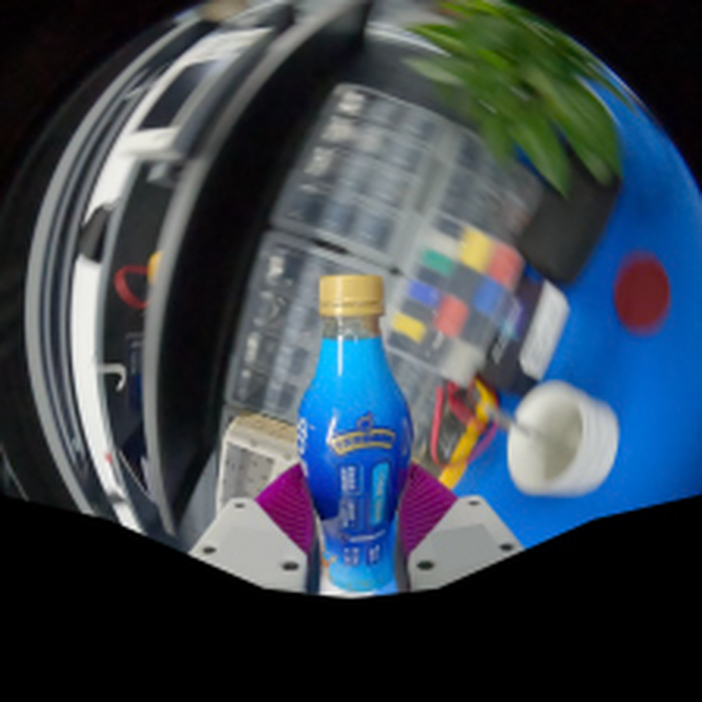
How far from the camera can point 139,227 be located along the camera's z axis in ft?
1.106

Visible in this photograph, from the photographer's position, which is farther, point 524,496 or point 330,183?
point 330,183

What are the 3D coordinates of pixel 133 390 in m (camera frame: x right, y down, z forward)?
(-0.450, 0.084, 0.418)

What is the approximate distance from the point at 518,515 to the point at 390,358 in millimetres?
286

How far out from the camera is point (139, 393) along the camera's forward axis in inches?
17.00

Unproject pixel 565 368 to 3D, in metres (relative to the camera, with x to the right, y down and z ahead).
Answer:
(0.241, 0.021, 0.239)

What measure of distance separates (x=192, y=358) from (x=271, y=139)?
343 mm

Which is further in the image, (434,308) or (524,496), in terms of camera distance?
(434,308)

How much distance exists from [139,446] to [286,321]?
1.512 ft

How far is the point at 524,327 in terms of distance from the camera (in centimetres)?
27.5

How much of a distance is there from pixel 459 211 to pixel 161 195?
497 mm

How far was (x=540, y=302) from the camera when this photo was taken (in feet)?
0.842

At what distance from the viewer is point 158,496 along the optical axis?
1.056 ft

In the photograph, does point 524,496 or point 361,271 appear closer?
point 524,496

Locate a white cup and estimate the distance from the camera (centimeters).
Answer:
(559,434), 17.5 centimeters

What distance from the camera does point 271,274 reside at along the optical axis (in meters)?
0.359

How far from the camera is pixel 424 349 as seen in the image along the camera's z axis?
0.346 meters

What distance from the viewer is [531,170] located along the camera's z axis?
0.310 meters
